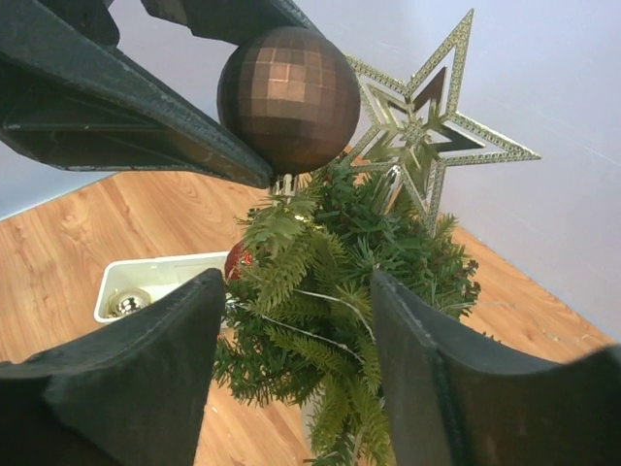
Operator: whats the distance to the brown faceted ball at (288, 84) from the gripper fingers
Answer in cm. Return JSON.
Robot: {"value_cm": 6.6}
